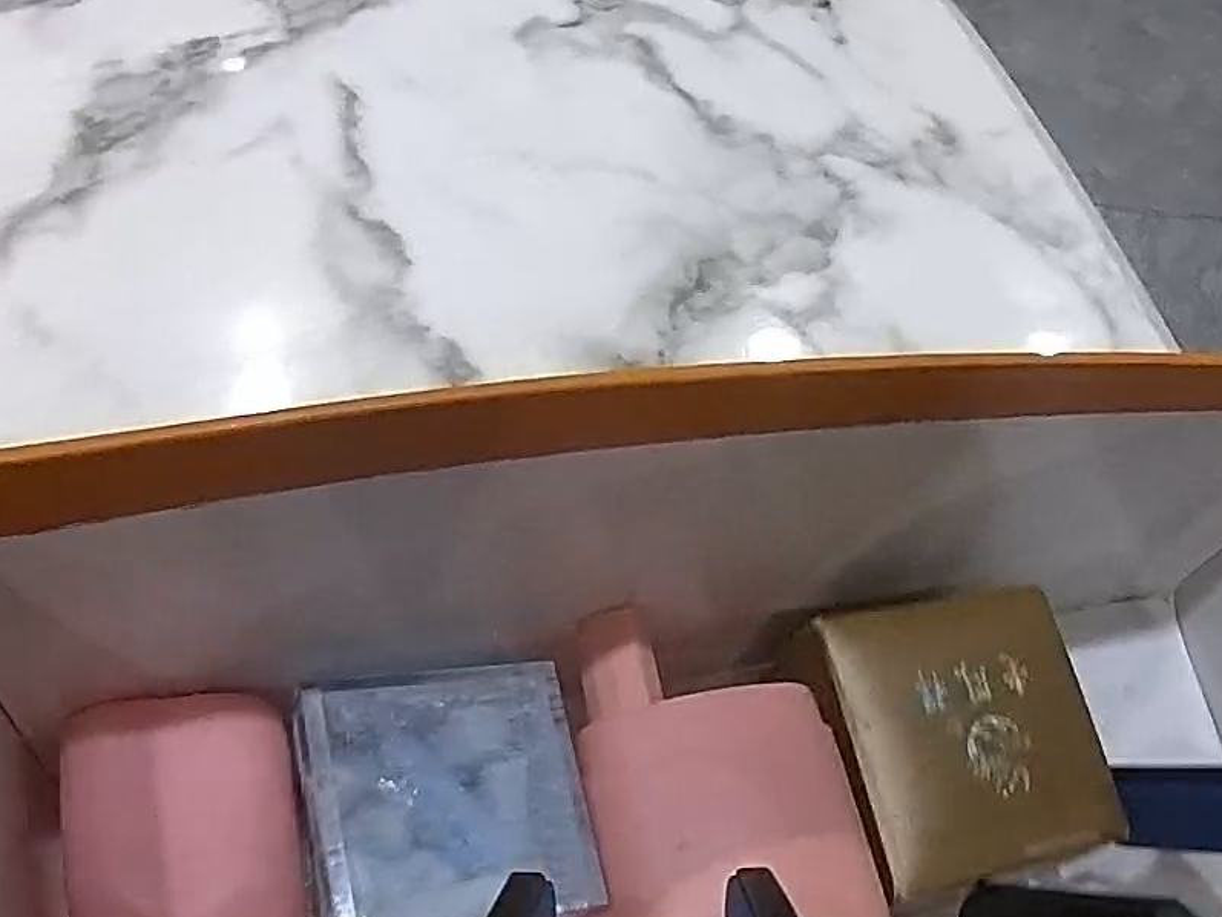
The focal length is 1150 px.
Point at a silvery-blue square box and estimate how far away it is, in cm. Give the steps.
Location: (442, 792)
Opposite edges: (305, 825), (579, 789)
Span in pixels = √((579 - 305)² + (825 - 789)²) = 276 px
Real span ≈ 4.8 cm
Distance from the camera = focal length × real span / span in pixels = 1150 × 4.8 / 276 = 20.0 cm
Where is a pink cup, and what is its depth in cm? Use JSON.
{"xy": [181, 830], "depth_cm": 17.5}
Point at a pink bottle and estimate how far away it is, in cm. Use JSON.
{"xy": [725, 815], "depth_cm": 19.4}
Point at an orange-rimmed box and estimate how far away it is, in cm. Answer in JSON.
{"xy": [633, 400], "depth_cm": 15.2}
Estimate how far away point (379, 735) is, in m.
0.189
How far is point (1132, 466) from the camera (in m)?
0.217
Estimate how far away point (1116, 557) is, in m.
0.264
